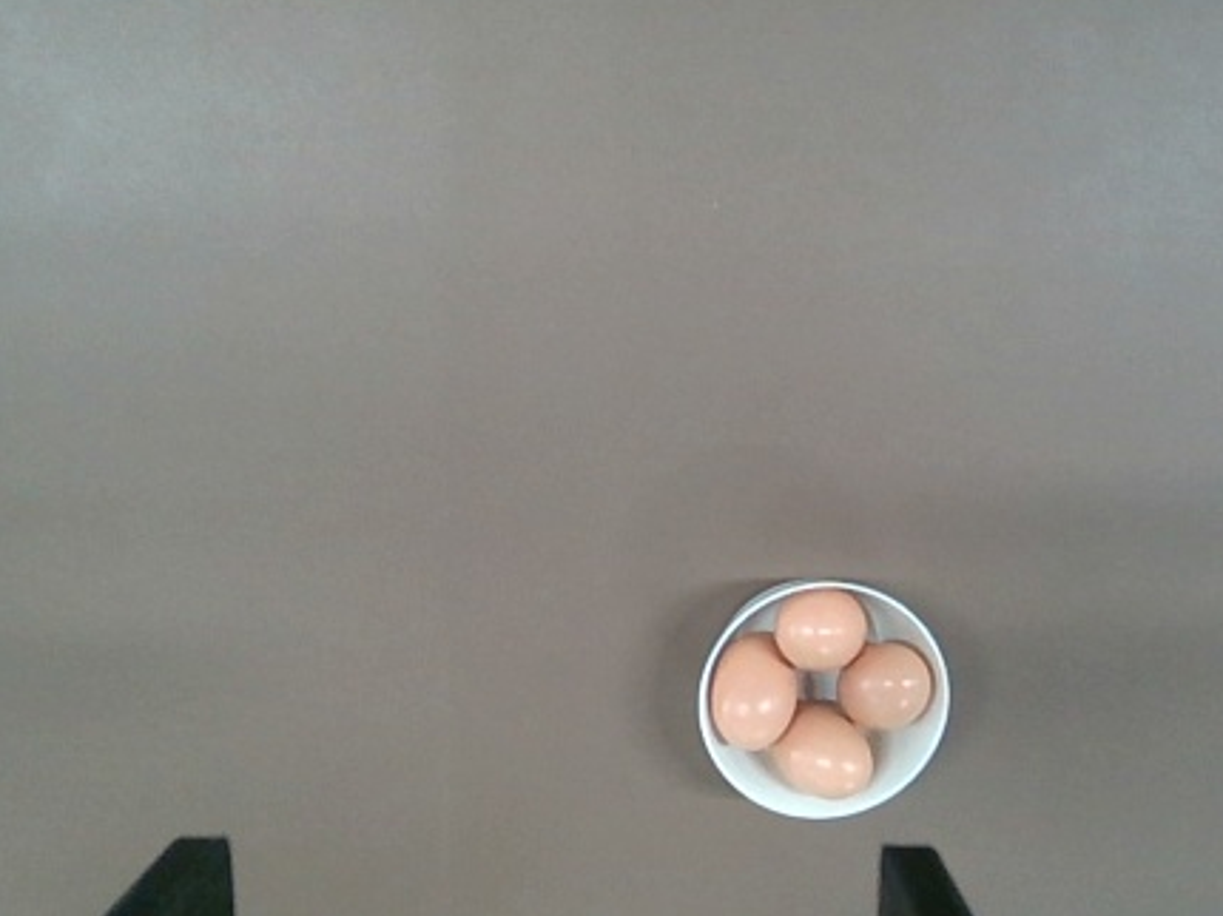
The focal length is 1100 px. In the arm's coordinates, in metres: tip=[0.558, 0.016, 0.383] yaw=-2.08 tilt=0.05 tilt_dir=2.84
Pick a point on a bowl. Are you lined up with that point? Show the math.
Bowl: pixel (900, 755)
Spot straight below the gripper: (601, 465)
Gap right in the picture ≈ 0.145 m
Gap up in the picture ≈ -0.142 m
Picture right, in the arm's axes = (cos(yaw), sin(yaw)) = (cos(-2.08), sin(-2.08)) = (-0.487, -0.873)
Picture up, in the arm's axes = (-sin(yaw), cos(yaw)) = (0.873, -0.487)
Move = gap right · picture right + gap up · picture up = 0.145 · (-0.487, -0.873) + (-0.142) · (0.873, -0.487) = (-0.195, -0.057) m
Goal = tip + move = (0.558, 0.016) + (-0.195, -0.057) = (0.363, -0.041) m
Distance to move = √((-0.195)² + (-0.057)²) = 0.203 m
Lined up (within 0.02 m)? 0.203 ≥ 0.02, so no
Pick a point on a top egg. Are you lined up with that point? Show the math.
Top egg: pixel (823, 618)
Spot straight below the gripper: (601, 465)
Gap right in the picture ≈ 0.101 m
Gap up in the picture ≈ -0.065 m
Picture right, in the arm's axes = (cos(yaw), sin(yaw)) = (cos(-2.08), sin(-2.08)) = (-0.487, -0.873)
Picture up, in the arm's axes = (-sin(yaw), cos(yaw)) = (0.873, -0.487)
Move = gap right · picture right + gap up · picture up = 0.101 · (-0.487, -0.873) + (-0.065) · (0.873, -0.487) = (-0.106, -0.057) m
Goal = tip + move = (0.558, 0.016) + (-0.106, -0.057) = (0.452, -0.041) m
Distance to move = √((-0.106)² + (-0.057)²) = 0.120 m
Lined up (within 0.02 m)? 0.120 ≥ 0.02, so no
